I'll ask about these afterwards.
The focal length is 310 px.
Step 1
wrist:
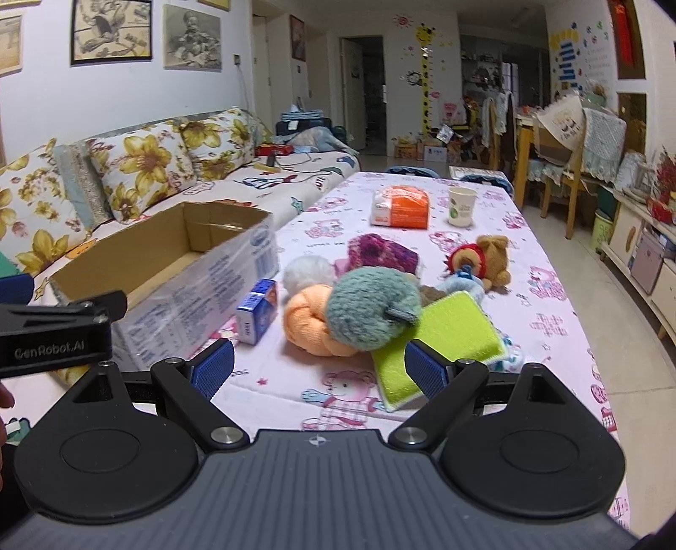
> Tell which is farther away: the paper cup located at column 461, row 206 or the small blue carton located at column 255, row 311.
the paper cup
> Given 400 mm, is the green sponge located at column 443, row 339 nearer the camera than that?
yes
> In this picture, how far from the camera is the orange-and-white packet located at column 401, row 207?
about 607 mm
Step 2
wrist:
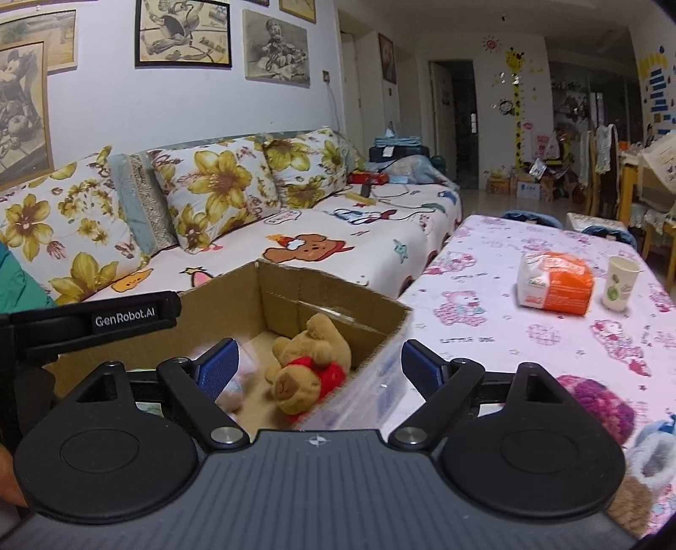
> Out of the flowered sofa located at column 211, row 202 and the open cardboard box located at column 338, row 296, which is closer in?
the open cardboard box
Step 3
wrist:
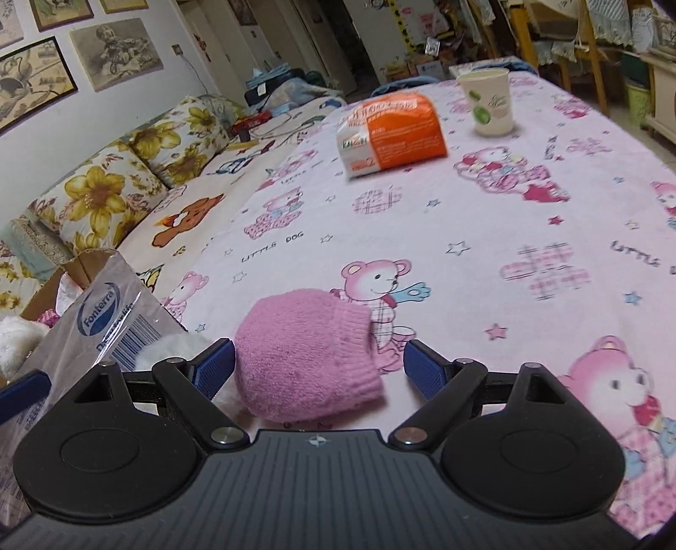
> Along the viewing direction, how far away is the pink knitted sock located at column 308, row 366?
about 138 mm
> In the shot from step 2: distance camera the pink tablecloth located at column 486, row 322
about 402 mm
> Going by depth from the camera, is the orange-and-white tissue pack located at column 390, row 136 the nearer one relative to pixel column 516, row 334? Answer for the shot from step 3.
no
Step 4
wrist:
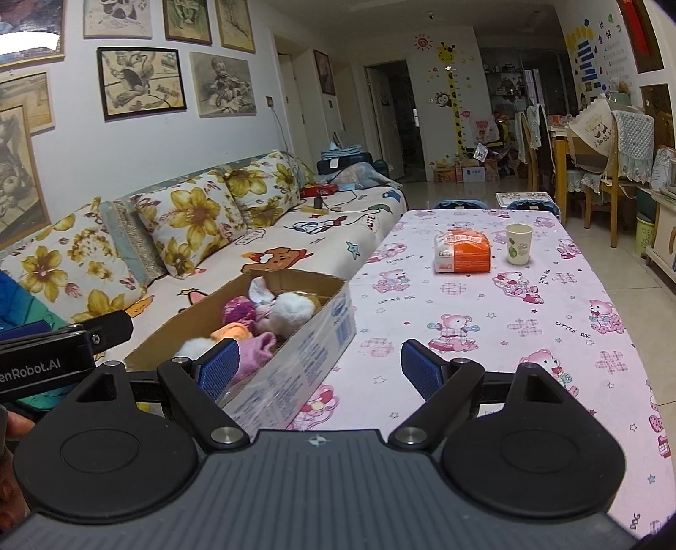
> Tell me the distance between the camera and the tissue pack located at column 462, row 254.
about 609 mm
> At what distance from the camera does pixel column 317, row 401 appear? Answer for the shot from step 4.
about 386 mm
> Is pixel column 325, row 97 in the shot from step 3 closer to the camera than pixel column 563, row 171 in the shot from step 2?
yes
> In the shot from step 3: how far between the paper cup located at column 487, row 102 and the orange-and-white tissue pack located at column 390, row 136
about 134 mm
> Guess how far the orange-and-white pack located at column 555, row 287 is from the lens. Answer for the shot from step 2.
about 384 mm
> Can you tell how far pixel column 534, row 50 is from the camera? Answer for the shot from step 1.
about 3188 mm
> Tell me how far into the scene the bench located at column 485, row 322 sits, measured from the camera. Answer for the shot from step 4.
about 459 mm
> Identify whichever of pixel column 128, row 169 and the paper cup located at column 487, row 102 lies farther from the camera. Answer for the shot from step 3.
pixel column 128, row 169
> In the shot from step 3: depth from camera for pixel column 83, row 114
about 1057 mm
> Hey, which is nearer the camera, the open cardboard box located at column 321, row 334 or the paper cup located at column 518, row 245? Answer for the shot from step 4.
the open cardboard box
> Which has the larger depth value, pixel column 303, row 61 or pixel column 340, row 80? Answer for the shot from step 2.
pixel column 340, row 80
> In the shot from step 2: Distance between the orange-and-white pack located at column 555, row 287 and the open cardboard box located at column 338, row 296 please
about 345 mm
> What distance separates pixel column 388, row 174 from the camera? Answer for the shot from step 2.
about 1915 mm
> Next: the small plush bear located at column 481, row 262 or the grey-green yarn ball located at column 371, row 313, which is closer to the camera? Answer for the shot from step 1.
the grey-green yarn ball
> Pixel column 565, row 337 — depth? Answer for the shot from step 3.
about 122 mm
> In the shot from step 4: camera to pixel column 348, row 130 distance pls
about 4023 mm
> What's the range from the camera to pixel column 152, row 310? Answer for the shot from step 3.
about 229 mm
